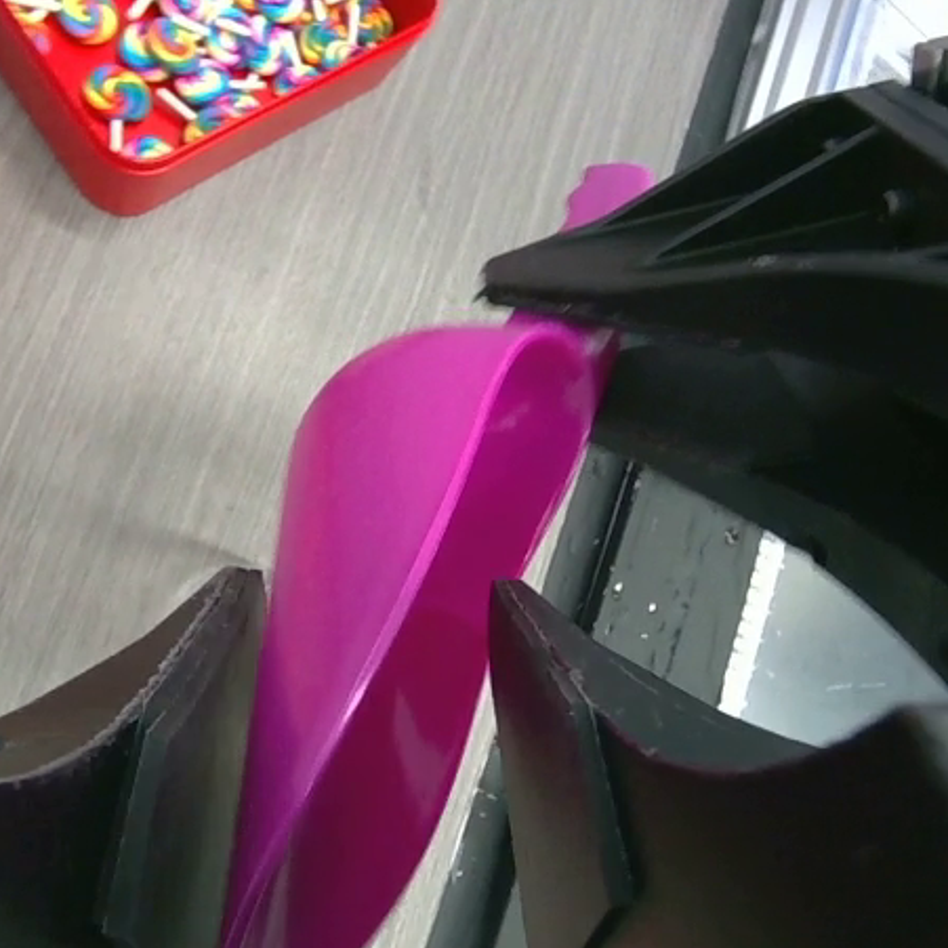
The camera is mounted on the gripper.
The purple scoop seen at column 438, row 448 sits 1.7 in from the gripper's fingertips.
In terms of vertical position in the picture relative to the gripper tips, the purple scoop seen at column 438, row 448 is further up.
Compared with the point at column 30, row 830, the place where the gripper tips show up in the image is higher.
